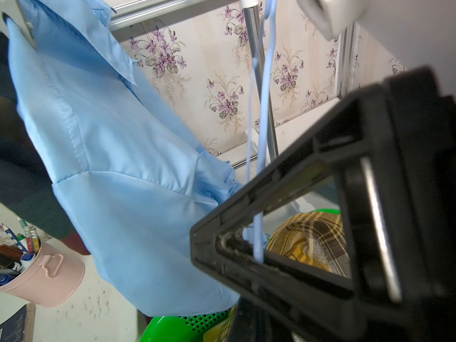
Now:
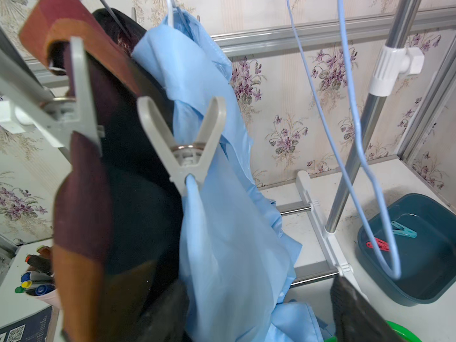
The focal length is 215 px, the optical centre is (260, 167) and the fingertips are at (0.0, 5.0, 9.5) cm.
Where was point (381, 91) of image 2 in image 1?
[246, 0]
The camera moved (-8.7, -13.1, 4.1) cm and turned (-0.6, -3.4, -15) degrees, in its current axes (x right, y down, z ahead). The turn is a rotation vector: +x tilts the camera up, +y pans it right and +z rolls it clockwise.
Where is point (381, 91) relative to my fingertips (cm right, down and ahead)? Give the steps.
Match in image 1: (246, 0)
Lens distortion: small, but non-square pixels can throw off triangulation
Depth by eye ~ 26.1 cm
Right of the camera ~ 14.6 cm
Down from the camera ~ -8.7 cm
Offset = (right, down, depth) - fingertips = (14.6, -8.7, 26.1) - (0.0, 5.0, 9.5) = (14.6, -13.7, 16.6) cm
Is that point where the fingertips would close? no
